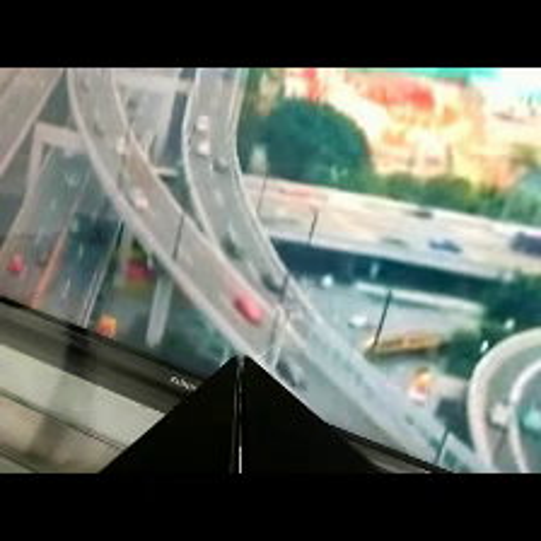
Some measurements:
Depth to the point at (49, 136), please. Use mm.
420
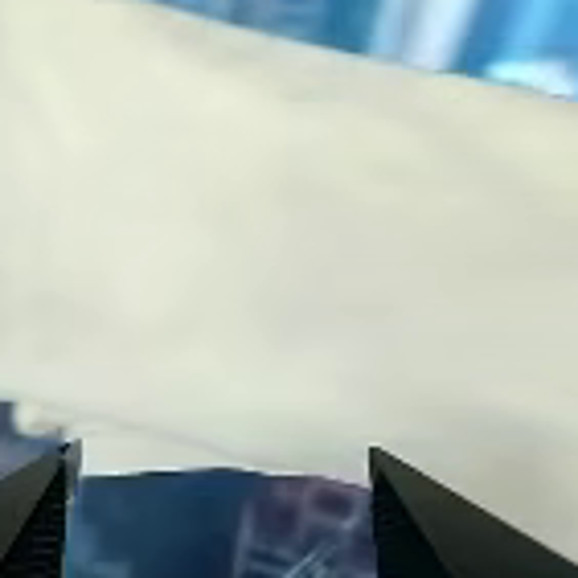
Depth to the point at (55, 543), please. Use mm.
172
